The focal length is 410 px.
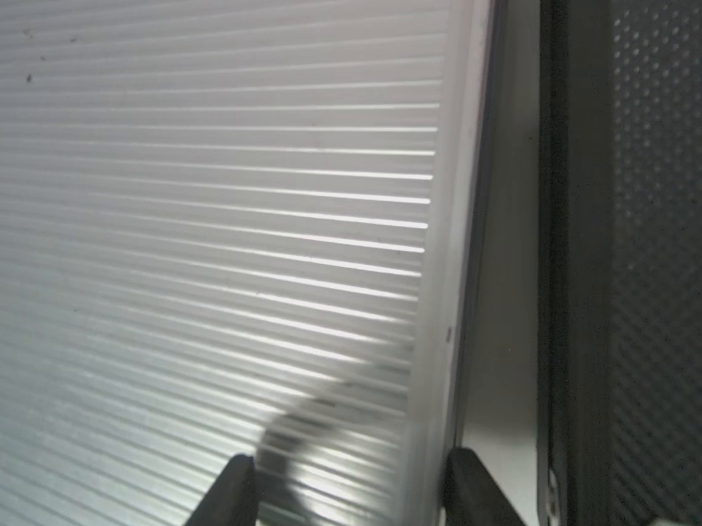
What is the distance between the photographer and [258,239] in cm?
9.9

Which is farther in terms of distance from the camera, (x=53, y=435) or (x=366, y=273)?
(x=53, y=435)

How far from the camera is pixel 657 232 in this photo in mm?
82

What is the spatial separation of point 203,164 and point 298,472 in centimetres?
7.3

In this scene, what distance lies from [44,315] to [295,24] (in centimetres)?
10.7

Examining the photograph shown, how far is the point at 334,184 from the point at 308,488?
0.208 feet

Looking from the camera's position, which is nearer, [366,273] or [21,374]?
[366,273]

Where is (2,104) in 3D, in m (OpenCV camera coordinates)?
(-0.119, -0.050, 0.126)

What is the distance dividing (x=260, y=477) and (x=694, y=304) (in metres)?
0.092

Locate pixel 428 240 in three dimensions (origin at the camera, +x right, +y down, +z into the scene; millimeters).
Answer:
(16, -5, 89)

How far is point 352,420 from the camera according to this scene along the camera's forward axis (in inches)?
3.64

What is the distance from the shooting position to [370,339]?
9.2 cm

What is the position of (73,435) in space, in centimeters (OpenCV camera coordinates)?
(-7.8, 4.5, 11.2)

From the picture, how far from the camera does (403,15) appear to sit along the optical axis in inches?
3.58

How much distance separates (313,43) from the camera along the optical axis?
97mm

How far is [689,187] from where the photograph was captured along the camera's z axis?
8.1cm

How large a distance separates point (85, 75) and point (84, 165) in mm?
27

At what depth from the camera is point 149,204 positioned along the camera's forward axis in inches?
4.27

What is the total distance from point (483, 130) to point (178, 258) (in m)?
0.079

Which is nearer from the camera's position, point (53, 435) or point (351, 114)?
point (351, 114)

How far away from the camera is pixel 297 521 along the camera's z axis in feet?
0.310
